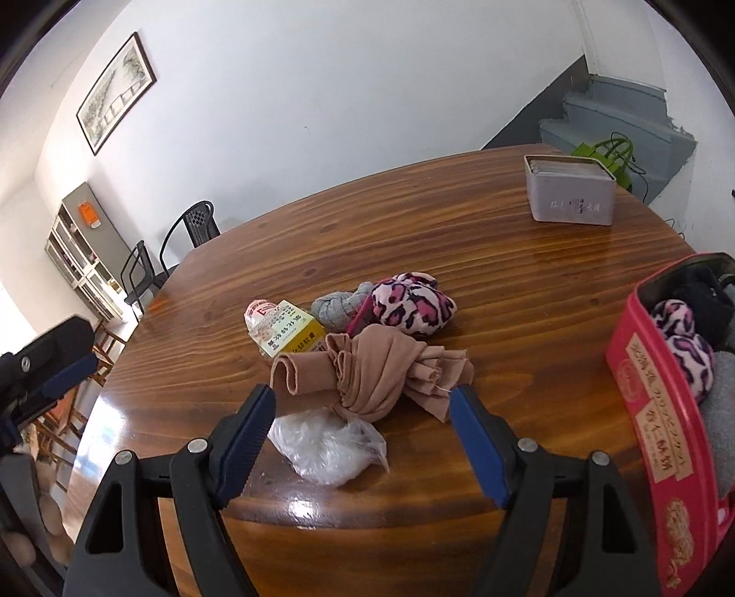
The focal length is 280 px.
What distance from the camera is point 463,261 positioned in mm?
262

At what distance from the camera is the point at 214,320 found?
35.7cm

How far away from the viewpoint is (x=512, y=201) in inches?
12.20

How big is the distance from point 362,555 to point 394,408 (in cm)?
10.2

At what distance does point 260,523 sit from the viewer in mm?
147

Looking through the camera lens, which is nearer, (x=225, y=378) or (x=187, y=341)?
(x=225, y=378)

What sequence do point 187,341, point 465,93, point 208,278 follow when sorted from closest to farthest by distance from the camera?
point 187,341, point 208,278, point 465,93

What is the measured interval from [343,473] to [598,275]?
0.262 meters

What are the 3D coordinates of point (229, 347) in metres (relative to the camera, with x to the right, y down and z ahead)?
(-0.151, 0.040, 0.298)

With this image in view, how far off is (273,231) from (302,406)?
43.7 cm

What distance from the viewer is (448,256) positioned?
275mm

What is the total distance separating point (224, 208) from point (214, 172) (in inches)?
12.26

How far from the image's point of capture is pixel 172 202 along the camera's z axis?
6.262 ft

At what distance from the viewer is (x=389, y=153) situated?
1.521 m

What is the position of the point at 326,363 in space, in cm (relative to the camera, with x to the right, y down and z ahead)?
(-2.0, 2.9, 16.2)

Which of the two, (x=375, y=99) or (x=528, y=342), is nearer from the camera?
(x=528, y=342)

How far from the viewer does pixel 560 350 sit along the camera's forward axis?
0.162 meters
